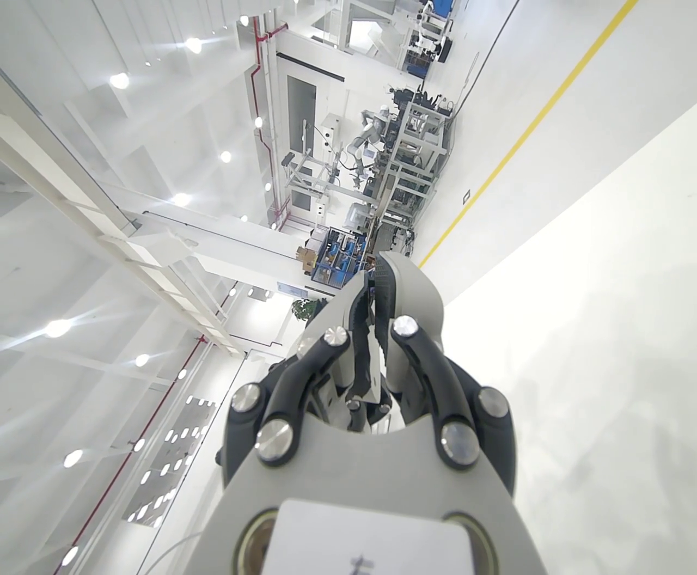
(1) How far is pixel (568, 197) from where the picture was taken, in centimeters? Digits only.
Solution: 122.9
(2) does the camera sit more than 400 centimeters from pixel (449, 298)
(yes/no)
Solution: No
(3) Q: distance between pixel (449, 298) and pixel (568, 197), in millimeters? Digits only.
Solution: 1153
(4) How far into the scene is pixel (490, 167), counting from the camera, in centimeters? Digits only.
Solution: 216.9
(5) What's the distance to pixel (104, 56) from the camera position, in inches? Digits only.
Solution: 179.6
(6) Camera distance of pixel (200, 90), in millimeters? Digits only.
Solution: 6671
